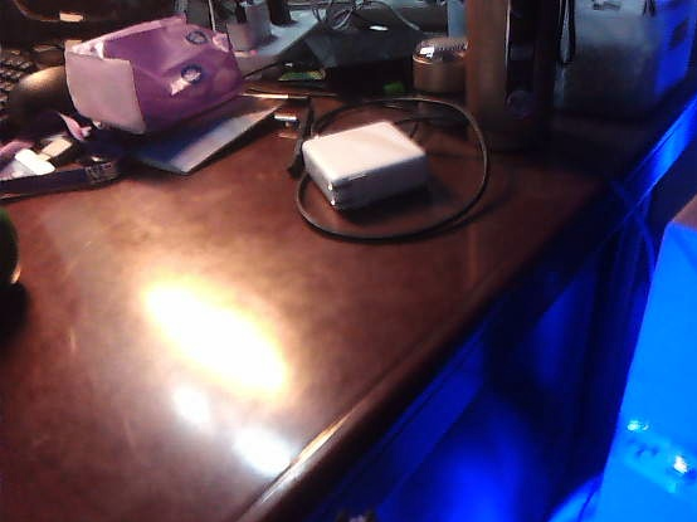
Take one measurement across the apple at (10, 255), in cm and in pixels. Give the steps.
Actual size ≈ 4.2 cm
Endpoints: (10, 219), (10, 286)
Size in pixels = 286 − 219 = 67 px
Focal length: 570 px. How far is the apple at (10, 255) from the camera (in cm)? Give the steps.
Depth = focal length × actual size / size in pixels = 570 × 4.2 / 67 = 35.7 cm
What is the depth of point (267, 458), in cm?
25.1
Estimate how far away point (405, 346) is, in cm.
30.2
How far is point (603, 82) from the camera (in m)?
0.52
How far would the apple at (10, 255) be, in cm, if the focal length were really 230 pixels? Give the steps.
Depth = focal length × actual size / size in pixels = 230 × 4.2 / 67 = 14.4 cm
